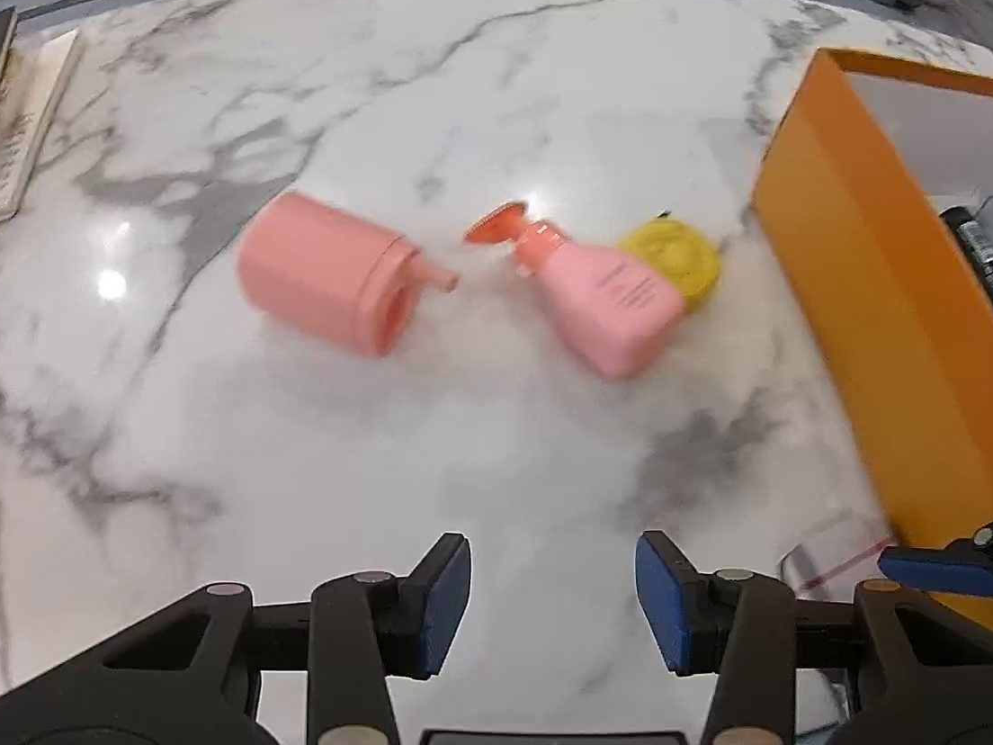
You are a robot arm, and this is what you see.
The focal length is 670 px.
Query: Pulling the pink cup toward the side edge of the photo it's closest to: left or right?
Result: left
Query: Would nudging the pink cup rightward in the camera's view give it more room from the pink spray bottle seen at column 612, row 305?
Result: no
